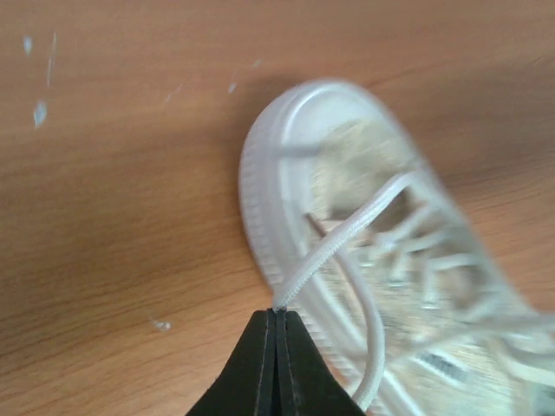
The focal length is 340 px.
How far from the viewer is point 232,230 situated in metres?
0.184

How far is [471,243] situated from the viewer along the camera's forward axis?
15.5 centimetres

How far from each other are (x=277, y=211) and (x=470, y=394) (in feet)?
0.353

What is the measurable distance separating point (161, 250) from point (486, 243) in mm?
212

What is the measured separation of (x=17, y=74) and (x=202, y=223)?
12.0 centimetres

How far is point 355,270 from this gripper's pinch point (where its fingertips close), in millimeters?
58

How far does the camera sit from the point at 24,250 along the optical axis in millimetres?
155

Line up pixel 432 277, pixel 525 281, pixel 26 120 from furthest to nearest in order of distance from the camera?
pixel 525 281
pixel 26 120
pixel 432 277

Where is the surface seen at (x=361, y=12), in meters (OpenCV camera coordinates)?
(0.063, -0.144, 0.245)

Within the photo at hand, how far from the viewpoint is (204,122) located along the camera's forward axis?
19.3cm

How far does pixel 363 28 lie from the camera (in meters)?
0.242

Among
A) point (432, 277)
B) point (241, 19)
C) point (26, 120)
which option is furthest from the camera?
point (241, 19)

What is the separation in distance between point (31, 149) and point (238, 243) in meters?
0.112

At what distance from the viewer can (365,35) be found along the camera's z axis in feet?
0.792

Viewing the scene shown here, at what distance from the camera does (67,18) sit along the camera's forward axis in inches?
7.22

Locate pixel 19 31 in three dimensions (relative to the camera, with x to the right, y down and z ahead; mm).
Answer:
(-133, -93, 175)

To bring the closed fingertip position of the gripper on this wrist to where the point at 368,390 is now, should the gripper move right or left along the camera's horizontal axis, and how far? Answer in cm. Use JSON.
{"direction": "right", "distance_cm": 3.7}

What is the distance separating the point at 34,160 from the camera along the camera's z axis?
0.164m

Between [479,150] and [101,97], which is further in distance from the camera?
[479,150]

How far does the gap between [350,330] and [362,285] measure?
0.069 feet

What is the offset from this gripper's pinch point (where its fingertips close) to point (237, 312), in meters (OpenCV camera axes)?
(-0.020, 0.019, 0.081)

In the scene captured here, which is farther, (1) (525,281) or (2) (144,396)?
(1) (525,281)

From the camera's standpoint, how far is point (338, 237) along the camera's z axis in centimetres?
14.0

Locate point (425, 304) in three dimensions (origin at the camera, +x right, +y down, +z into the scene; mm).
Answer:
(64, 40, 142)

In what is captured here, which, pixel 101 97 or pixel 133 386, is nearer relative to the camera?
pixel 133 386

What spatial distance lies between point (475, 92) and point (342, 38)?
0.116 metres

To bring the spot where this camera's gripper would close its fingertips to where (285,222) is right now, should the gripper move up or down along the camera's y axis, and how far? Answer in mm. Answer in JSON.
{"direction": "up", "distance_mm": 29}
